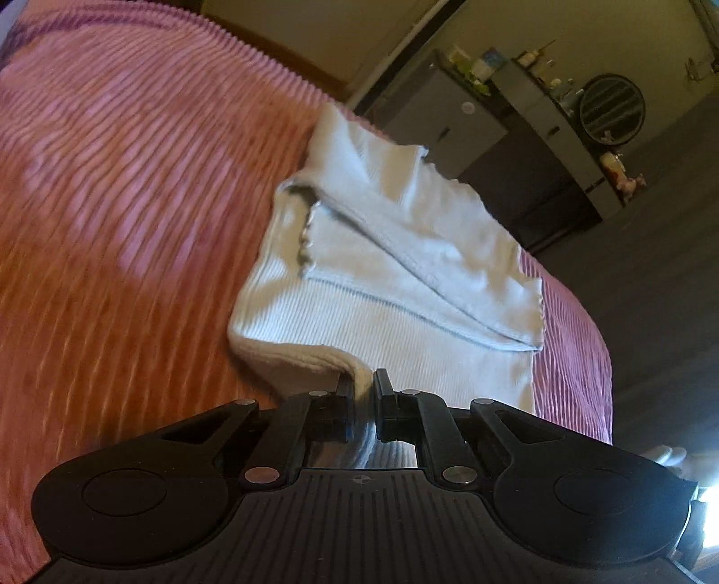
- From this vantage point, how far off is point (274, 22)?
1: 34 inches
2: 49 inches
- 2
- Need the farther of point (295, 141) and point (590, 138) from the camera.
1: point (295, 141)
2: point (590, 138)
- 2
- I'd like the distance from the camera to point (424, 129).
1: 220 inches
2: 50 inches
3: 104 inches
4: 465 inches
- 2
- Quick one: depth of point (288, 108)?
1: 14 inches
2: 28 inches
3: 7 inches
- 1
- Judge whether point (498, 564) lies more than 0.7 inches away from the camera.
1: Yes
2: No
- 1
